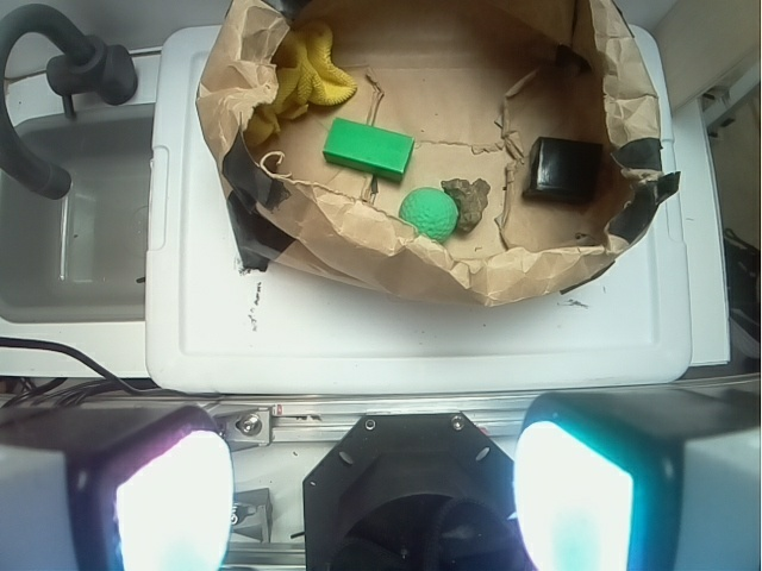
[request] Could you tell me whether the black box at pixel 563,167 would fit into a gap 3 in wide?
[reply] Yep.
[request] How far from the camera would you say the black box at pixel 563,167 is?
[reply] ~0.270 m.
